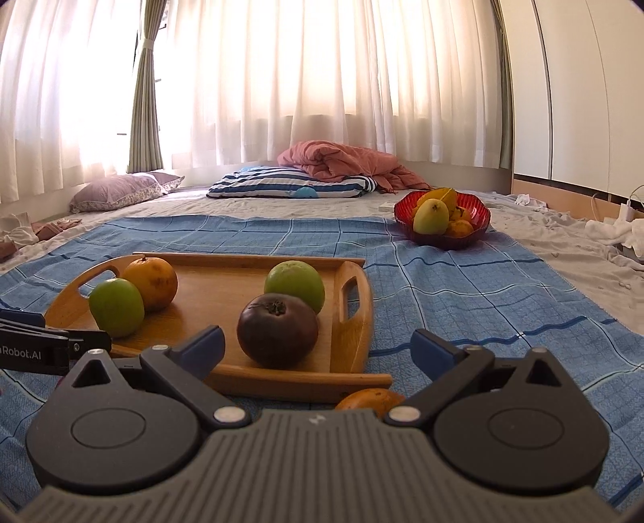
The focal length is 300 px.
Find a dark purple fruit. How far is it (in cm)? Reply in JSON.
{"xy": [276, 326], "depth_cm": 21.3}
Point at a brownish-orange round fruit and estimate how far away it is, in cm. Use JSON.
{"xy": [153, 276], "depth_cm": 27.9}
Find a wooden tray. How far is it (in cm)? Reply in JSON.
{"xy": [217, 285], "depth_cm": 36.7}
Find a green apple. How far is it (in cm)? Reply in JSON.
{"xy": [117, 309], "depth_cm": 22.5}
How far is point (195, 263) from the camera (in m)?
0.43
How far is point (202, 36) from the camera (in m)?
1.42
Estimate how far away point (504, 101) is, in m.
1.42
